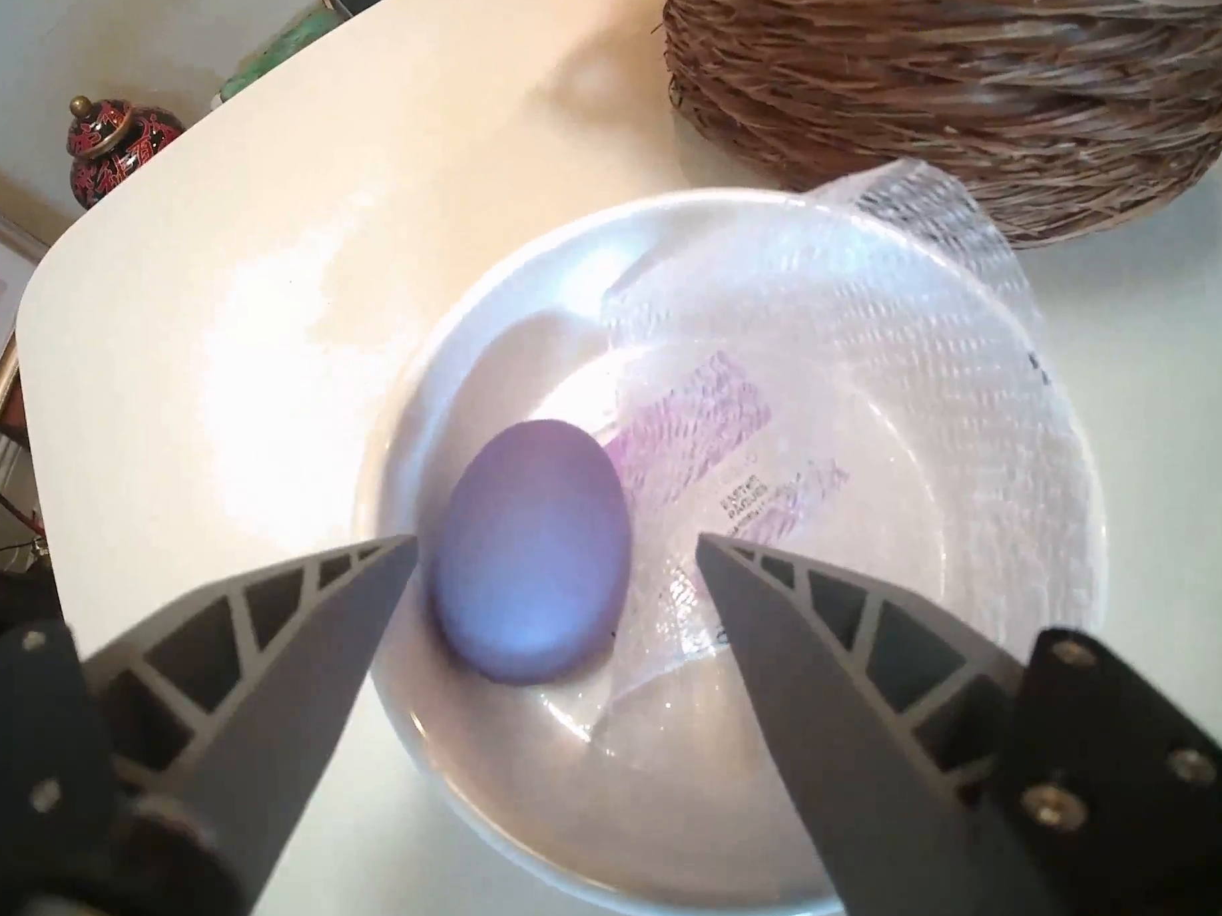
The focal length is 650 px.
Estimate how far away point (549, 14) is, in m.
0.279
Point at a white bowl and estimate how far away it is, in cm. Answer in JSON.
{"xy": [683, 831], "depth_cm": 10.4}
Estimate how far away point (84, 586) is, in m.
0.192
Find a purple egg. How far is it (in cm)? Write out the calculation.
Position in the image: (553, 500)
Edges: (515, 683), (550, 420)
Apparent span = √((550 − 515)² + (683 − 420)²) = 265 px
Real span ≈ 5.2 cm
Depth = focal length × real span / apparent span = 650 × 5.2 / 265 = 12.8 cm
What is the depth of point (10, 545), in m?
0.996
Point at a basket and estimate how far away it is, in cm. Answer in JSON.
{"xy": [1032, 5], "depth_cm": 10.8}
